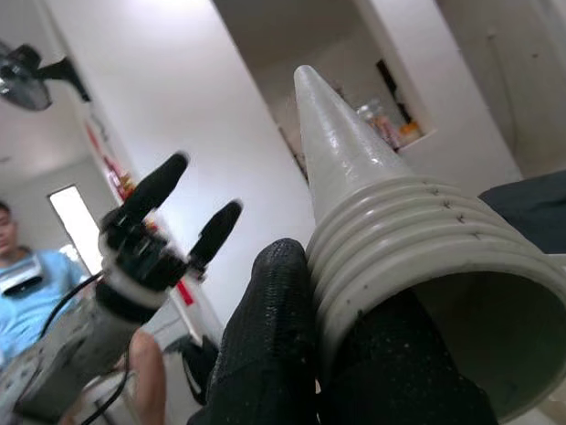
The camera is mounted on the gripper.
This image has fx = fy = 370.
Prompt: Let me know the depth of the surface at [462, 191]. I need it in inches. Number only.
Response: 3.1

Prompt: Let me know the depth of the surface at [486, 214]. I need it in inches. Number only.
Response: 2.8

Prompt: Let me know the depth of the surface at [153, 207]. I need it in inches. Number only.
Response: 12.7

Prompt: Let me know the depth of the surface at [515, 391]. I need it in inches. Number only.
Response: 3.0

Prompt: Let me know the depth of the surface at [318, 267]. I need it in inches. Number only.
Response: 2.9

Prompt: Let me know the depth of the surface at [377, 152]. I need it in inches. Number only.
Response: 4.0

